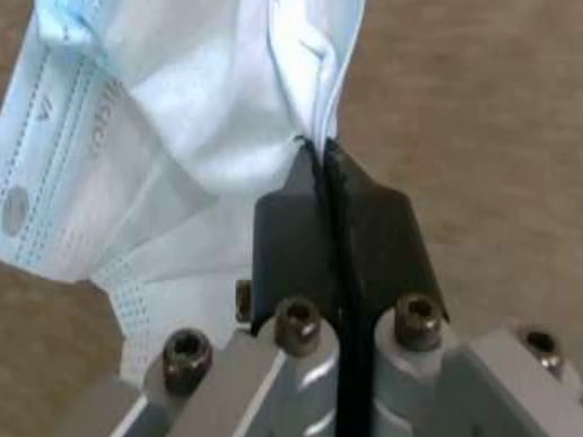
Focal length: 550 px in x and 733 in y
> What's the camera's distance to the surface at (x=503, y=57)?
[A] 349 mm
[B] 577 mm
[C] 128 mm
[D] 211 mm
[D]
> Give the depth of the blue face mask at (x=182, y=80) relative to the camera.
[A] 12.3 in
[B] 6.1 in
[B]
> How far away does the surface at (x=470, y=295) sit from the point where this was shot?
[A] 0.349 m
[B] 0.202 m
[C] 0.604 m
[B]
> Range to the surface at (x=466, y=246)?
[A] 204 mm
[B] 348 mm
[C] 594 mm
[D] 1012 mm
[A]
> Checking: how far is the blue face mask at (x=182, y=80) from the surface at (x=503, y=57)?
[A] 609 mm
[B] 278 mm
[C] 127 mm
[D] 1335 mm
[C]
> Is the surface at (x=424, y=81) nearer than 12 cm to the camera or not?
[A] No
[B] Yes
[A]
